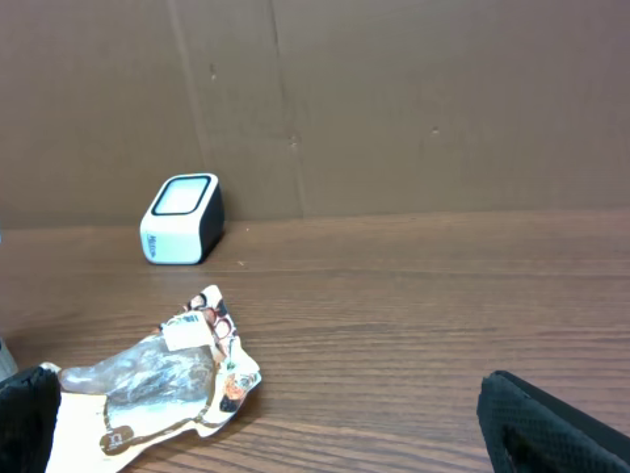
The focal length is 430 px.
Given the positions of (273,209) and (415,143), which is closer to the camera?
(415,143)

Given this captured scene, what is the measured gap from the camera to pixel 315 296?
0.459 meters

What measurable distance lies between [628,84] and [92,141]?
740 mm

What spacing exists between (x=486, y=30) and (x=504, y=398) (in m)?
0.522

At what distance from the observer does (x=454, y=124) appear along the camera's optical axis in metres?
0.557

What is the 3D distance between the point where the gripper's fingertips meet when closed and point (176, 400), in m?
0.263

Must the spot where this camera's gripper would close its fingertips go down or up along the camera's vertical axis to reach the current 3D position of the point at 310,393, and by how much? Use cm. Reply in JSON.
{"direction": "down", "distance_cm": 9.0}

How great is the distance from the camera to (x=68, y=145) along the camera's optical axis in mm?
689

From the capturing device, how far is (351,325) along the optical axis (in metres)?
0.409

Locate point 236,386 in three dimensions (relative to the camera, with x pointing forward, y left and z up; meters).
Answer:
(0.328, 0.061, -0.117)

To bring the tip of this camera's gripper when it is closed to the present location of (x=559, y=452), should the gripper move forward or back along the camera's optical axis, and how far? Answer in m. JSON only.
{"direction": "back", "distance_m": 0.022}

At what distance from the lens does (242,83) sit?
1.920 ft

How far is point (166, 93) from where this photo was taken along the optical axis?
0.614 meters

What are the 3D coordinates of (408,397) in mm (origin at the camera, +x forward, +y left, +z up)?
(325, -69, -120)

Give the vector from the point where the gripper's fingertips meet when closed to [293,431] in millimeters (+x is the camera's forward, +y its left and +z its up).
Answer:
(213, 8, -107)

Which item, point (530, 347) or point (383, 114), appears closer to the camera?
point (530, 347)

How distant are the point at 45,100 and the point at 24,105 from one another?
48 millimetres

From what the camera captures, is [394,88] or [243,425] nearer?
[243,425]

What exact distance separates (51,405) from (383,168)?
21.64 inches

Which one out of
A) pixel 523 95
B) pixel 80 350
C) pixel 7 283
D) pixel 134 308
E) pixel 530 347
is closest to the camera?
pixel 530 347

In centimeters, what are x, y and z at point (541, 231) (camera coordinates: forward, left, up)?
(52.8, -26.7, 0.6)

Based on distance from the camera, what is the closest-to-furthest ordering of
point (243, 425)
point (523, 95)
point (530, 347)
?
point (243, 425)
point (530, 347)
point (523, 95)

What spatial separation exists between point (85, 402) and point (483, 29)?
55.5cm

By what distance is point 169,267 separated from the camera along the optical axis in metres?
0.558

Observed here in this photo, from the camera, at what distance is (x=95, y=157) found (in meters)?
0.688

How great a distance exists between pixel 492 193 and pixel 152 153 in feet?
1.664

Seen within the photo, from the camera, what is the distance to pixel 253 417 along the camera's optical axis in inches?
12.70
